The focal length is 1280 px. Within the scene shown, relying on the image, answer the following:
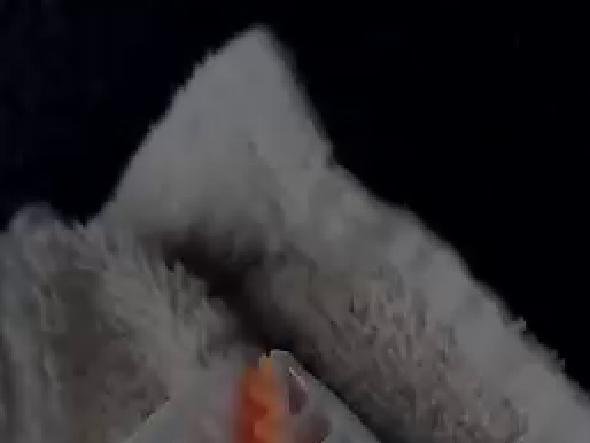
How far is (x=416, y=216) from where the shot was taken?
18.2 centimetres

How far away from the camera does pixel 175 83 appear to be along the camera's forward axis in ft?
0.692

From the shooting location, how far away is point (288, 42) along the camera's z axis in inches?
7.84

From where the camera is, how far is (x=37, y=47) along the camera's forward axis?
232 mm

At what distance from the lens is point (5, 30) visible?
0.237 meters

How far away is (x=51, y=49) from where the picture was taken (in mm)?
230

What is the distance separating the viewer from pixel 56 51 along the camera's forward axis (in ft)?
0.750

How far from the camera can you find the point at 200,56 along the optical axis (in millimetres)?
209
